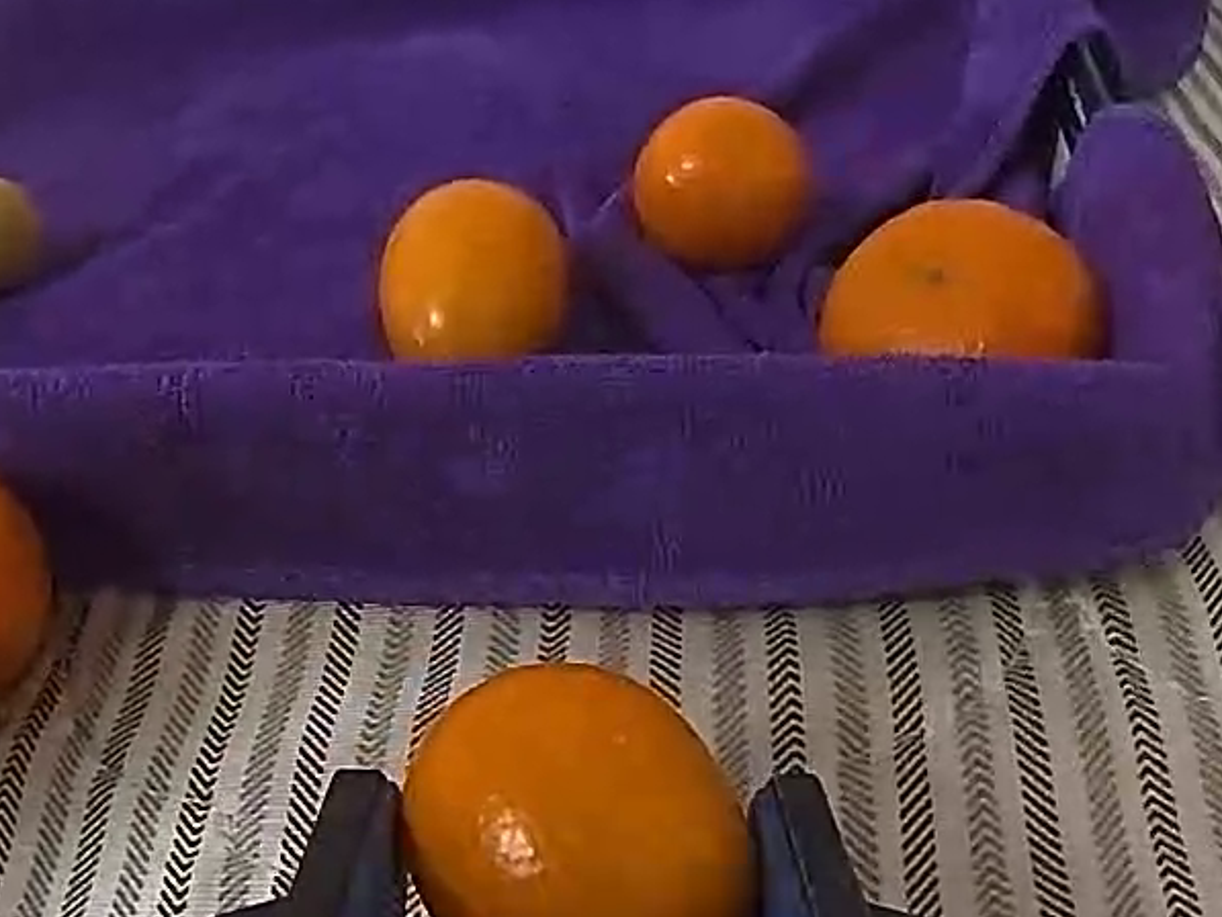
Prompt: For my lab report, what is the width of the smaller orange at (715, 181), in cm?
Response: 3.1 cm

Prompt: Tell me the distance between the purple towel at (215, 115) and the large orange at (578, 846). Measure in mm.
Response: 262 mm

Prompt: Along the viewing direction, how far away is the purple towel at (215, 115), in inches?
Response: 12.3 in

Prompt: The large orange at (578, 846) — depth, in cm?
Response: 10.6 cm

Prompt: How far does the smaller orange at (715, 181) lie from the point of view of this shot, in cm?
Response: 21.1 cm

